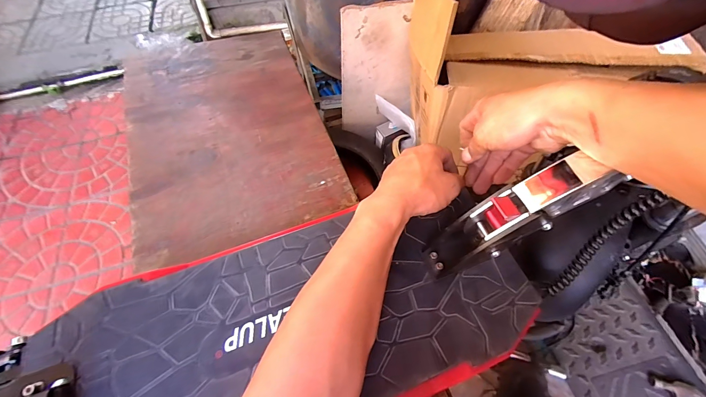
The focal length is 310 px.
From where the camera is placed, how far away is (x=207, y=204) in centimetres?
49.2

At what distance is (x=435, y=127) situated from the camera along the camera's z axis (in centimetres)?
60.6

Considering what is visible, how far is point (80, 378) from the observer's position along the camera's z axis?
0.991 feet

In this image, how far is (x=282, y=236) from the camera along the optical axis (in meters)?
0.385

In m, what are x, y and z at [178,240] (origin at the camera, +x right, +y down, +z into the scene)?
(-0.261, 0.063, 0.460)

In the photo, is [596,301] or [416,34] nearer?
[416,34]

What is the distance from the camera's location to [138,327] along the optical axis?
1.090 feet

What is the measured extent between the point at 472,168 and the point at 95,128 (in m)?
1.294

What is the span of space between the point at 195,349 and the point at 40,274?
34.05 inches

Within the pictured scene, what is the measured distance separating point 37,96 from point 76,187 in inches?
21.07

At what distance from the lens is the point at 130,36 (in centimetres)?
128.1

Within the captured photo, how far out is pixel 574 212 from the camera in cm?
40.6

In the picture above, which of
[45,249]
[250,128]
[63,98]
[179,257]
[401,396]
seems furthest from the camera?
[63,98]

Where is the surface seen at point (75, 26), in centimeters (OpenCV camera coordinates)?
(-120.1, -74.2, 133.1)

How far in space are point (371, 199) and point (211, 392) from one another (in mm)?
251

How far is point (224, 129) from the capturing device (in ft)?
1.889

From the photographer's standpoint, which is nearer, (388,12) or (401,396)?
(401,396)

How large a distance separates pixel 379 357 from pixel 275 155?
0.375m

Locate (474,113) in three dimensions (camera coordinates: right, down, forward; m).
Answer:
(0.144, -0.100, 0.364)

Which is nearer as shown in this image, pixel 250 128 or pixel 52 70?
pixel 250 128

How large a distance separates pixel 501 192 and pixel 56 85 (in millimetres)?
1635

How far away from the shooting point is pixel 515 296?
0.357 meters

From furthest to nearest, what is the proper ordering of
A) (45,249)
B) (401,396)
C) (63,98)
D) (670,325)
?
1. (63,98)
2. (45,249)
3. (670,325)
4. (401,396)
